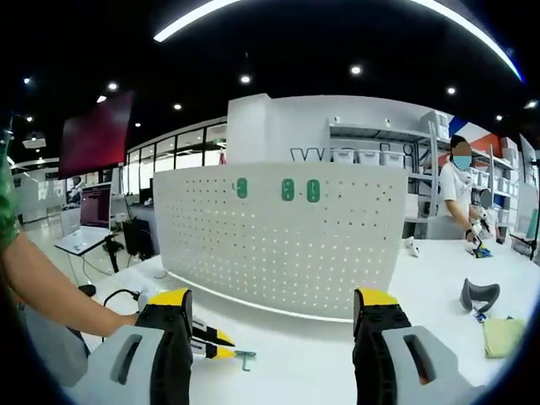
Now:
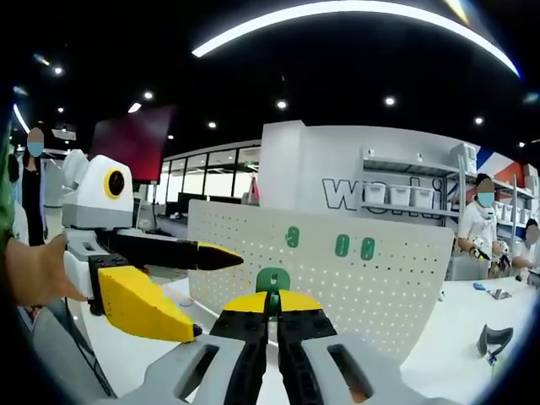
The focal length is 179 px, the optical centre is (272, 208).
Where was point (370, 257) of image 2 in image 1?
[317, 199]
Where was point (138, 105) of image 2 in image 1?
[103, 98]
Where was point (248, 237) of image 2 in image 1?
[203, 195]
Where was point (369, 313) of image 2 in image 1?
[328, 259]
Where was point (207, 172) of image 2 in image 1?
[176, 155]
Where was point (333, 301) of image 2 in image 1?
[289, 248]
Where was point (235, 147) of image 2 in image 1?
[202, 126]
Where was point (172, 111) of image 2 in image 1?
[133, 96]
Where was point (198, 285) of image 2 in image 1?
[169, 255]
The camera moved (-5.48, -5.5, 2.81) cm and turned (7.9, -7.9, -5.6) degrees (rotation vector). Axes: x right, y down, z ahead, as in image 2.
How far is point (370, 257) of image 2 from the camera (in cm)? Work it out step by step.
Match in image 1: (317, 199)
Lens distortion: too large to triangulate
Depth ≈ 29.5 cm
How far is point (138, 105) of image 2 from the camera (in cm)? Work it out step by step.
Match in image 1: (103, 98)
Lens distortion: too large to triangulate
Depth ≈ 230.4 cm
